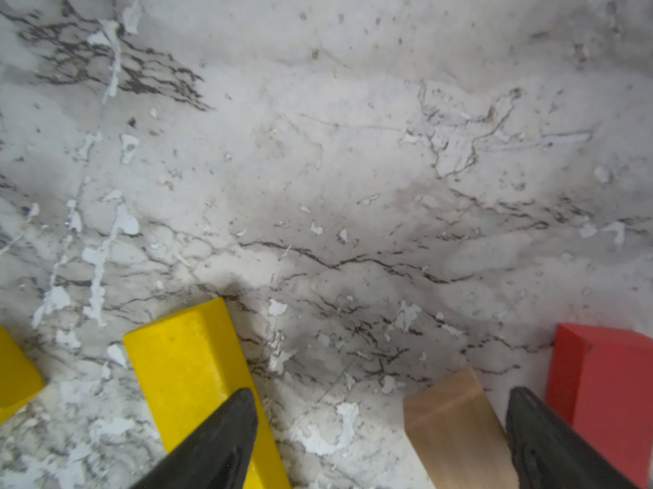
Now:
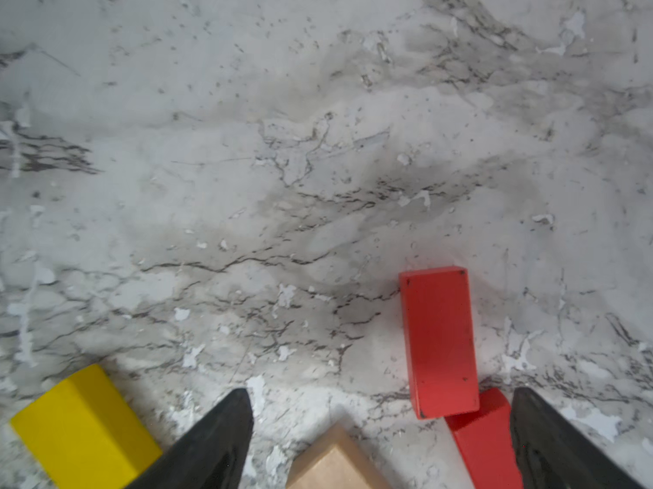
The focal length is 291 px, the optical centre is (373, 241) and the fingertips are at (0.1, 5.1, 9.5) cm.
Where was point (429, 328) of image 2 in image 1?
[600, 412]
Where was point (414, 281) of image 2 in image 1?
[600, 347]
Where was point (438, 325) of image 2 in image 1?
[614, 412]
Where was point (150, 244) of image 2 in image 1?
[255, 214]
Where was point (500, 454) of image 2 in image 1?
out of view
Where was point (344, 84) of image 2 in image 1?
[547, 53]
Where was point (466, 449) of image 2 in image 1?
out of view
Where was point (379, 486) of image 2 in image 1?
out of view
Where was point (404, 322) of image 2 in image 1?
[549, 386]
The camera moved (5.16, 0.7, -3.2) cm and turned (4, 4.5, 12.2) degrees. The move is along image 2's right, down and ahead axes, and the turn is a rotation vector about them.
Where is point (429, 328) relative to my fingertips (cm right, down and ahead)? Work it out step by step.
Same point in image 1: (600, 412)
Lens distortion: small
With the camera's turn undone = (600, 412) rotated by (-4, -4.5, -12.2) degrees = (604, 380)
Shift in x = 604 - 429 = 175 px
Pixels from centre = 604 - 373 = 231 px
Depth = (focal length · move right - pixels from centre · move ahead) / shift = (291 · 5.16 - 231 · (-3.2)) / 175 = (1501.56 - (-739.2)) / 175 = 2240.76 / 175 = 12.8 cm
Right of the camera ≈ 2.5 cm
Down from the camera ≈ 3.5 cm
From the fingertips = (right, down, depth) - fingertips = (2.5, 3.5, 12.8) - (0.1, 5.1, 9.5) = (2.4, -1.6, 3.3) cm
If I closed now, would that point be between the fingertips? no
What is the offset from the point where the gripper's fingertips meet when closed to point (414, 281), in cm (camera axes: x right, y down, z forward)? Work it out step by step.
Same point in image 1: (600, 347)
Lens distortion: small
With the camera's turn undone = (600, 347) rotated by (-4, -4.5, -12.2) degrees = (588, 317)
Shift in x = 588 - 414 = 174 px
Pixels from centre = 588 - 373 = 215 px
Depth = (focal length · move right - pixels from centre · move ahead) / shift = (291 · 5.16 - 215 · (-3.2)) / 174 = (1501.56 - (-688)) / 174 = 2189.56 / 174 = 12.6 cm
Right of the camera = (x - centre x) · depth / focal length = (414 - 373) · 12.6 / 291 = 1.8 cm
Down from the camera = (y - centre y) · depth / focal length = (281 - 241) · 12.6 / 291 = 1.7 cm
From the fingertips = (right, down, depth) - fingertips = (1.8, 1.7, 12.6) - (0.1, 5.1, 9.5) = (1.7, -3.4, 3.1) cm
If I closed now, would that point be between the fingertips? no
